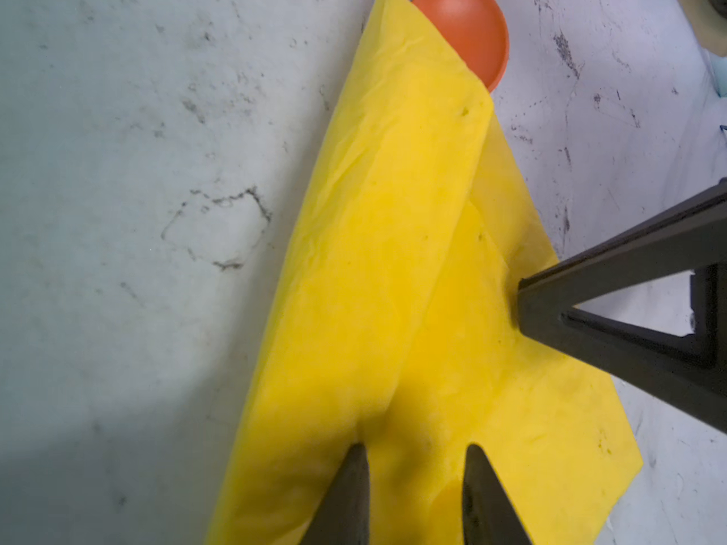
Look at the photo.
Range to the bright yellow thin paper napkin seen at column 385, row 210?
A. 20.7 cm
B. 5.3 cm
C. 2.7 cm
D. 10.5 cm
D
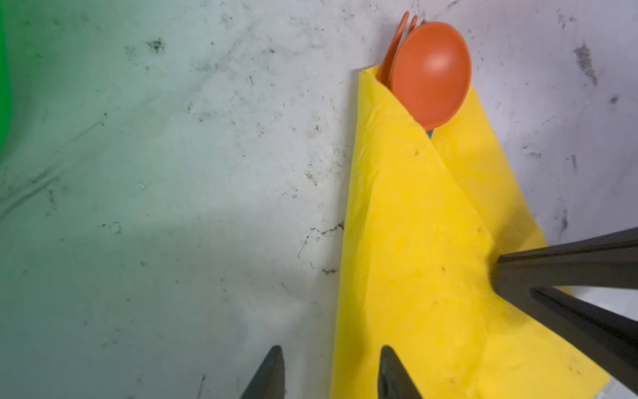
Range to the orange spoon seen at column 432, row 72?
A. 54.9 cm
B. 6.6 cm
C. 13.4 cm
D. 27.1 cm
C
